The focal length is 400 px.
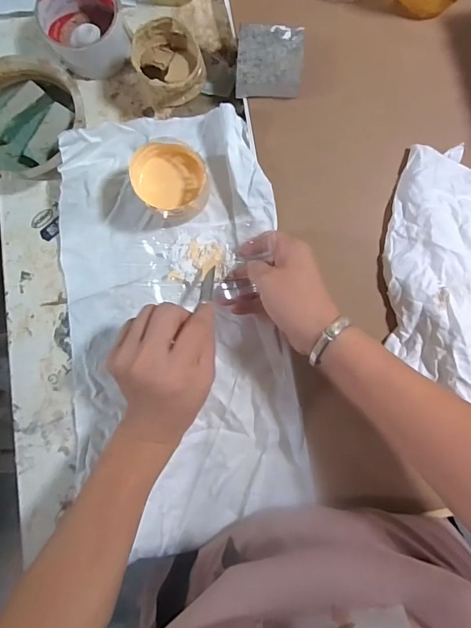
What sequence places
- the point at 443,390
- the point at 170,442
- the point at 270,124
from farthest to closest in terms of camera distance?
the point at 270,124
the point at 170,442
the point at 443,390

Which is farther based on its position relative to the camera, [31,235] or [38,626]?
[31,235]

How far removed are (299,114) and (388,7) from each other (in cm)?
15.9

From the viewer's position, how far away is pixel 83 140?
38.6 cm

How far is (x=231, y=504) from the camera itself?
43.4cm

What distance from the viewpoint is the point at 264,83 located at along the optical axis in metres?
0.377

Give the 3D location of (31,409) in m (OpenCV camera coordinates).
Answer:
(-0.205, 0.091, 0.439)

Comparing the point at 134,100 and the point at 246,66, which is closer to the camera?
the point at 246,66

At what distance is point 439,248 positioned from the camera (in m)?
0.364

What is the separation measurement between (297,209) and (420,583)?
32.0cm

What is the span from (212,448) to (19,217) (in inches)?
12.44

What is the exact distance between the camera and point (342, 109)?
0.409 m

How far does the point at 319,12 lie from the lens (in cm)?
39.5

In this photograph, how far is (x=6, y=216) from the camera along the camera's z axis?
0.434 meters

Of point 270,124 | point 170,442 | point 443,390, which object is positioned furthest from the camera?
point 270,124

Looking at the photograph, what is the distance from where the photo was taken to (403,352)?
0.388 m

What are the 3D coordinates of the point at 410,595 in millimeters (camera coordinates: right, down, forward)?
(107, 166, 263)

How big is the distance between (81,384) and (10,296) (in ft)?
0.387

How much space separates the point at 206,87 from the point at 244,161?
106mm

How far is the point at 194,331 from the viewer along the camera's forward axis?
33.4 cm

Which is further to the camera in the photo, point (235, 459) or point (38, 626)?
point (235, 459)

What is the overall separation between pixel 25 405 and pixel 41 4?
0.403 m

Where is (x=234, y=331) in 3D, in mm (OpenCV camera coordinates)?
(0, 15, 429)
